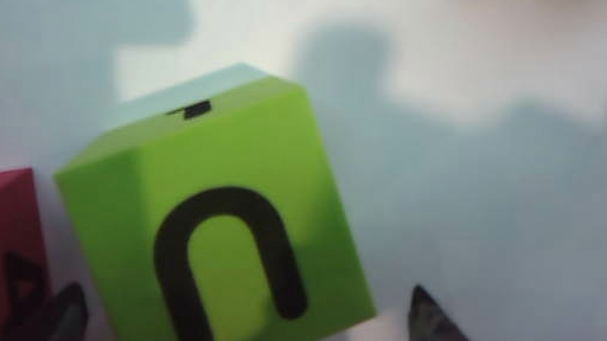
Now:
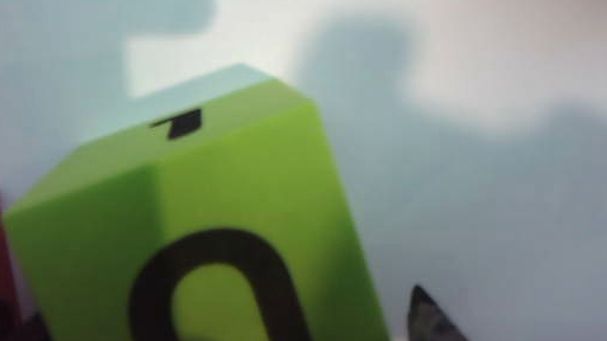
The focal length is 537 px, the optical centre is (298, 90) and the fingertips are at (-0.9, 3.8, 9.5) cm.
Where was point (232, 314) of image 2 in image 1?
[238, 257]
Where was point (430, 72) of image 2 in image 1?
[407, 72]
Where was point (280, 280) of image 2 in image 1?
[276, 230]
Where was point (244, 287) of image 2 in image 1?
[247, 236]
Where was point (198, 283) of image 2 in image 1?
[210, 231]
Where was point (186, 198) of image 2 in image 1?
[200, 162]
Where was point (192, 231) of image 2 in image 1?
[205, 188]
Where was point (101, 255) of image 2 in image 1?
[132, 206]
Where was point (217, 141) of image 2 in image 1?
[223, 117]
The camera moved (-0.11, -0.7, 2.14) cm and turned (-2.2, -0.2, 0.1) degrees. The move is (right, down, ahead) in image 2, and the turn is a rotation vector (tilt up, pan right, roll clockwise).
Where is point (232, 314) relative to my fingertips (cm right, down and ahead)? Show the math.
In image 1: (238, 257)
Lens distortion: small
With the camera's turn undone = (238, 257) rotated by (2.2, 0.2, -0.1) degrees = (241, 235)
Disparity in y = 235 - 314 = -79 px
Pixels from centre = 235 - 90 = 145 px
Depth = (focal length × move down - pixels from centre × move ahead) / disparity = (537 × (-0.7) - 145 × 2.14) / (-79) = (-375.9 - 310.3) / (-79) = -686.2 / (-79) = 8.7 cm
Right of the camera = (x - centre x) × depth / focal length = (232 - 298) × 8.7 / 537 = -1.1 cm
Down from the camera = (y - centre y) × depth / focal length = (314 - 90) × 8.7 / 537 = 3.6 cm
From the fingertips = (right, down, depth) - fingertips = (-1.1, 3.6, 8.7) - (-0.9, 3.8, 9.5) = (-0.2, -0.2, -0.8) cm
Would closing now pinch that exact spot? yes
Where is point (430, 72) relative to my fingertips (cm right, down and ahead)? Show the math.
In image 1: (407, 72)
Lens distortion: small
With the camera's turn undone = (407, 72) rotated by (2.2, 0.2, -0.1) degrees = (409, 51)
Disparity in x = 409 - 430 = -21 px
Pixels from centre = 409 - 298 = 111 px
Depth = (focal length × move right - pixels from centre × move ahead) / disparity = (537 × (-0.11) - 111 × 2.14) / (-21) = (-59.07 - 237.54) / (-21) = -296.61 / (-21) = 14.1 cm
Right of the camera = (x - centre x) × depth / focal length = (430 - 298) × 14.1 / 537 = 3.5 cm
Down from the camera = (y - centre y) × depth / focal length = (72 - 90) × 14.1 / 537 = -0.5 cm
From the fingertips = (right, down, depth) - fingertips = (3.5, -0.5, 14.1) - (-0.9, 3.8, 9.5) = (4.4, -4.3, 4.6) cm
Would closing now pinch that exact spot? no
